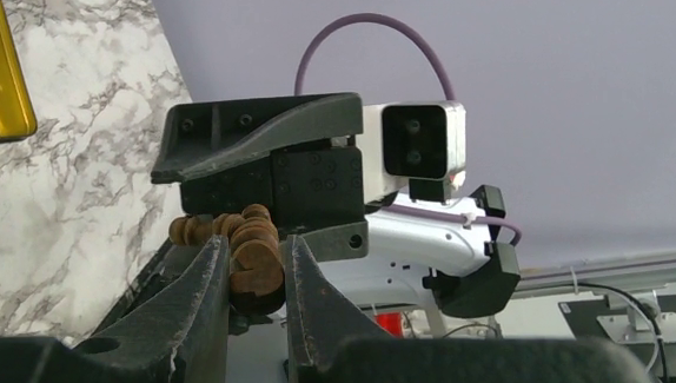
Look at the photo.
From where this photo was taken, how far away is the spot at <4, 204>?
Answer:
Depth: 0.436 metres.
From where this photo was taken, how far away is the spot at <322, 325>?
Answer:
Depth: 0.082 metres.
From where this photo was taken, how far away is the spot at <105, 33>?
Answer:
Depth: 0.622 metres.
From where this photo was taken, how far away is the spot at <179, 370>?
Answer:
Depth: 0.060 metres.
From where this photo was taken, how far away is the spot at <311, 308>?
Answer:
Depth: 0.090 metres.
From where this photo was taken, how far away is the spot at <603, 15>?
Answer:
Depth: 0.716 metres.
